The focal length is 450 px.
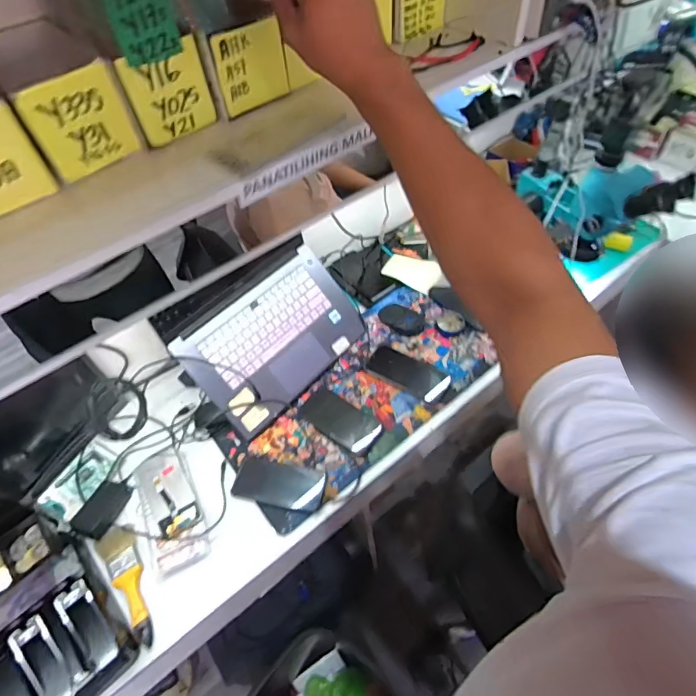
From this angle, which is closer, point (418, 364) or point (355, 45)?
point (355, 45)

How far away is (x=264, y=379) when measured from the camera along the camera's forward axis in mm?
874

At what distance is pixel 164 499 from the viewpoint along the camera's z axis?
782 millimetres

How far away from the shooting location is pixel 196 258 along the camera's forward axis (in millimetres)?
1336

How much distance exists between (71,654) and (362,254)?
951 mm

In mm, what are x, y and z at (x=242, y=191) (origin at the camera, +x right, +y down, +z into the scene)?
(-112, -166, 477)

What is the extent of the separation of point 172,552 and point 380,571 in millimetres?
827

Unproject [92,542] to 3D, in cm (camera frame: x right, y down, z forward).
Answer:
(-42.9, 32.6, 75.7)

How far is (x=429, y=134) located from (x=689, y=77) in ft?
3.767

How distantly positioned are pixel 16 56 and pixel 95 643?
78.9 centimetres

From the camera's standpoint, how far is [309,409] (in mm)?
897

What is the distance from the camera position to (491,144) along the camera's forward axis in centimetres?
121.9

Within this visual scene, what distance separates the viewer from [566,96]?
0.910 m

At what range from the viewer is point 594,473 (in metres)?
0.257

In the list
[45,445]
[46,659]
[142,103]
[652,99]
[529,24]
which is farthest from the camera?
[652,99]

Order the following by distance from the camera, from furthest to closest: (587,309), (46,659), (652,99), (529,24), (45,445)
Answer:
1. (652,99)
2. (45,445)
3. (46,659)
4. (529,24)
5. (587,309)

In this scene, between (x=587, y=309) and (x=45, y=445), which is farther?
(x=45, y=445)

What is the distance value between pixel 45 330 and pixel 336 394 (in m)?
0.706

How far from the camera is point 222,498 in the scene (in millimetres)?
794

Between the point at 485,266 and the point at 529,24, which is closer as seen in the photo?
the point at 485,266

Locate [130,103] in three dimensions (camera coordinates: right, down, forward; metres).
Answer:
(-0.228, -0.256, 0.472)

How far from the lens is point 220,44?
480 mm

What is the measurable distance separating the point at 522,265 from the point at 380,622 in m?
1.278
